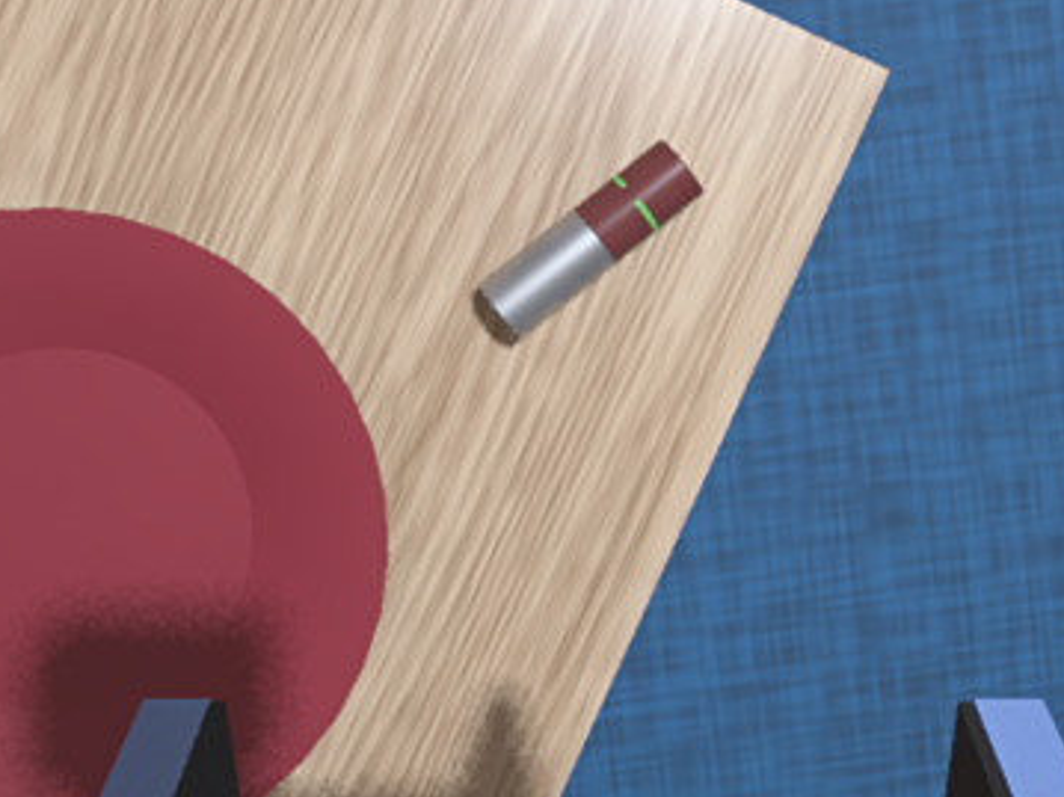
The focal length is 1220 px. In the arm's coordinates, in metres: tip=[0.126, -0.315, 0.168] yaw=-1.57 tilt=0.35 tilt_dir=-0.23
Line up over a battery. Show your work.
Battery: pixel (591, 238)
Going straight down, the gripper lands at: (522, 385)
Offset right in the image ~ 0.020 m
Offset up in the image ~ 0.047 m
Image right, in the arm's axes = (cos(yaw), sin(yaw)) = (cos(-1.57), sin(-1.57)) = (0.001, -1.000)
Image up, in the arm's axes = (-sin(yaw), cos(yaw)) = (1.000, 0.001)
Move = offset right * image right + offset up * image up = 0.020 * (0.001, -1.000) + 0.047 * (1.000, 0.001) = (0.047, -0.020) m
Target = tip + move = (0.126, -0.315) + (0.047, -0.020) = (0.173, -0.335) m
Length of the move = sqrt(0.047**2 + (-0.020)**2) = 0.051 m
Already lined up (within 0.02 m)? 0.051 >= 0.02, so no
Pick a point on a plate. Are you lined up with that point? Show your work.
Plate: pixel (40, 525)
Going straight down, the gripper lands at: (522, 385)
Offset right in the image ~ -0.146 m
Offset up in the image ~ -0.039 m
Image right, in the arm's axes = (cos(yaw), sin(yaw)) = (cos(-1.57), sin(-1.57)) = (0.001, -1.000)
Image up, in the arm's axes = (-sin(yaw), cos(yaw)) = (1.000, 0.001)
Move = offset right * image right + offset up * image up = -0.146 * (0.001, -1.000) + (-0.039) * (1.000, 0.001) = (-0.039, 0.146) m
Target = tip + move = (0.126, -0.315) + (-0.039, 0.146) = (0.087, -0.169) m
Length of the move = sqrt((-0.039)**2 + 0.146**2) = 0.151 m
Lined up (within 0.02 m)? 0.151 >= 0.02, so no
